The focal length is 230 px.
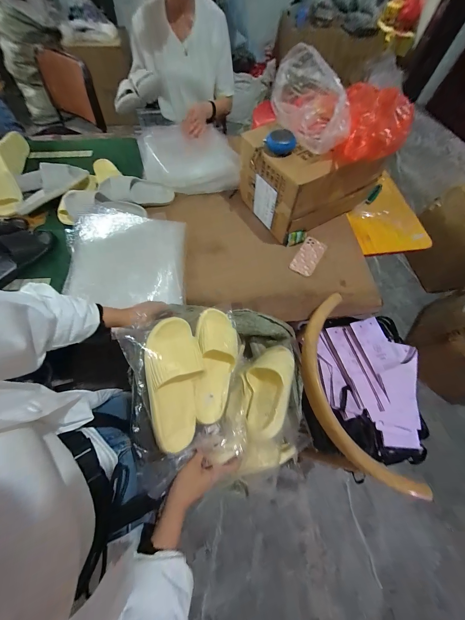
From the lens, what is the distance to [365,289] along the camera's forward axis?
2.393 ft

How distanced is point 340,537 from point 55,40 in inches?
122.62

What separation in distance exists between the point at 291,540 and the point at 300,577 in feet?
0.372

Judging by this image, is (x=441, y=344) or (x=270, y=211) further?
(x=441, y=344)

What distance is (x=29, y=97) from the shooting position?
1.718 meters

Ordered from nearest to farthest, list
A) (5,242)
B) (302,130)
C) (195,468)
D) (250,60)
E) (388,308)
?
(195,468) → (302,130) → (5,242) → (388,308) → (250,60)

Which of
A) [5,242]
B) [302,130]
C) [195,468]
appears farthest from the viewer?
[5,242]

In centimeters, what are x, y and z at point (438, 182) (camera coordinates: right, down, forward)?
(138.5, -85.7, 154.1)

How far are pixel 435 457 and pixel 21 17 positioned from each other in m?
3.296

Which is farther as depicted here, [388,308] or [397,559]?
[388,308]

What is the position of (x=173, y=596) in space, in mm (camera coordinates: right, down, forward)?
(-78, 381, 304)

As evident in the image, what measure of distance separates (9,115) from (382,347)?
5.695ft

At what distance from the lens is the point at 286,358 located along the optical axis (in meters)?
0.581

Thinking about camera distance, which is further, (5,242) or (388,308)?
(388,308)

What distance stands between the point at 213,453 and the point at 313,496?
909 millimetres

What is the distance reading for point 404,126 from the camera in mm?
600

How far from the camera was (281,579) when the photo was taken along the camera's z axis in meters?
0.894

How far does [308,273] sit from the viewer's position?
0.763 m

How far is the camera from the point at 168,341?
441mm

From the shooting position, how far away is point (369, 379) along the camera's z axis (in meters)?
0.717

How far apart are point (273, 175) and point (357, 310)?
481 millimetres

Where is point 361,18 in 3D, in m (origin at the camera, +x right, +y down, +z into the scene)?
(0.930, -2.110, 1.656)

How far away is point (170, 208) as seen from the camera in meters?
0.862
